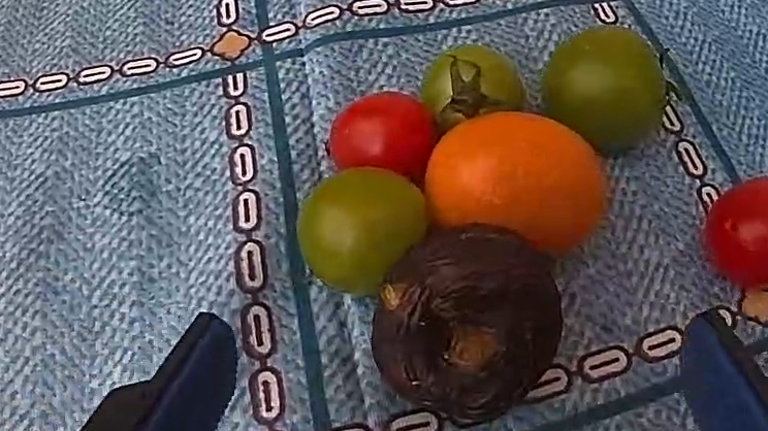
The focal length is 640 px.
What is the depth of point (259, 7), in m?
0.203
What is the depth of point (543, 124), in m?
0.143
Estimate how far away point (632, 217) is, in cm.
16.6
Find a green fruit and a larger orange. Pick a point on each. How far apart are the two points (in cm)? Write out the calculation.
Green fruit: pixel (359, 218), depth: about 13.3 cm
Larger orange: pixel (520, 171), depth: about 13.6 cm
Difference across the image: about 3.6 cm
Depth difference = 13.6 - 13.3 = 0.3 cm
Distance = sqrt(difference across the image^2 + depth difference^2) = sqrt(3.6^2 + 0.3^2) = 3.6 cm
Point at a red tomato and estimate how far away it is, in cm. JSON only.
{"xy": [761, 232], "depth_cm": 14.3}
